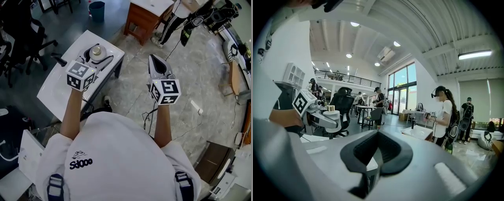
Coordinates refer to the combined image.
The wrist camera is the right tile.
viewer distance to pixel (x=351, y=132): 1.44 meters
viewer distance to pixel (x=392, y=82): 5.71 meters
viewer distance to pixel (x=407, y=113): 3.44 meters
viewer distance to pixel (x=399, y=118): 3.68 meters
